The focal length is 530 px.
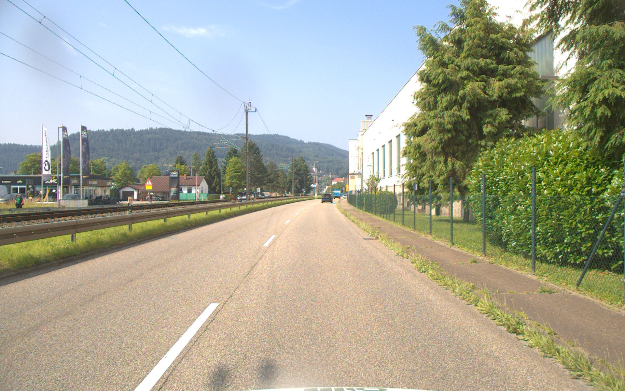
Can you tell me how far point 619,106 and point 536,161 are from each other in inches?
117

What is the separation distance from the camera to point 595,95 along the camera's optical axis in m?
7.55

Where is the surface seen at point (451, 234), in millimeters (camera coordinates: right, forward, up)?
(4372, 17141, -1303)

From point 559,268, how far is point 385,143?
178 ft

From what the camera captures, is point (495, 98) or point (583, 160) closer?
point (583, 160)

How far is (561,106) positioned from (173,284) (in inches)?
272

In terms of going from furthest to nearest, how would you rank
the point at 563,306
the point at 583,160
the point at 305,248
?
the point at 305,248
the point at 583,160
the point at 563,306

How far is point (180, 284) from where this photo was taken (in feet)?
28.7

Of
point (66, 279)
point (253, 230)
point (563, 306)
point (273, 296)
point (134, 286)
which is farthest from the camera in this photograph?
point (253, 230)

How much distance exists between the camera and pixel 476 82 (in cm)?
1816

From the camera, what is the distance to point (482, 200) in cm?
1275

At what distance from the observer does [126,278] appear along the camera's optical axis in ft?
30.6

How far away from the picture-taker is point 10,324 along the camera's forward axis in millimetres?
5938

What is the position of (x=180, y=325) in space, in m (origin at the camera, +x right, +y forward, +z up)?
(-1.60, 6.13, -1.48)

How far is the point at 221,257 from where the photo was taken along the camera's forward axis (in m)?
12.6

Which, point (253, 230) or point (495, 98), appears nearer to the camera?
point (495, 98)

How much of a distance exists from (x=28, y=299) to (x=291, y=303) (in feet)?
12.1

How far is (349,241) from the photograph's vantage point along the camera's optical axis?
17553 mm

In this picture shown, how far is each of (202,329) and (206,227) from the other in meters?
17.7

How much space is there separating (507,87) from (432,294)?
11.9 meters

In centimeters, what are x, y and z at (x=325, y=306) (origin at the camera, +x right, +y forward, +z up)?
(11, 727, -150)

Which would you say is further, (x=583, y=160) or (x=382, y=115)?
(x=382, y=115)

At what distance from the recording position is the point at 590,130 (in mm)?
8013
